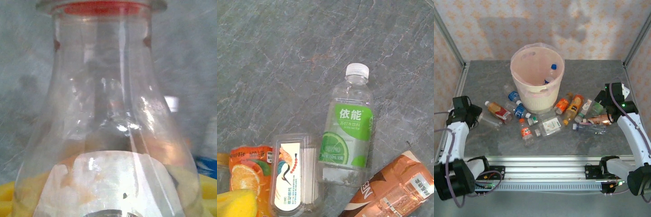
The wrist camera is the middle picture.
**Is the white label near (294, 181) right of the gripper or left of it? Use a full sentence.**
To center on the white label near (294, 181), the arm must translate left.

**My fingers need to get to the brown-labelled bottle near (388, 202). Left or right, up or down, forward or back, by how much each, in millimetres? Roughly is fine. Use a full sentence.**
Your fingertips get to the brown-labelled bottle near (388, 202) if you move the hand 33 millimetres right, 95 millimetres down and 85 millimetres forward.

**How far ahead of your fingertips is the white label near (294, 181), counting only the way the gripper faces, in millimetres? Roughly is fine. Use a full sentence.**
Along the tool axis, the white label near (294, 181) sits beyond the tool tip by 112 millimetres.

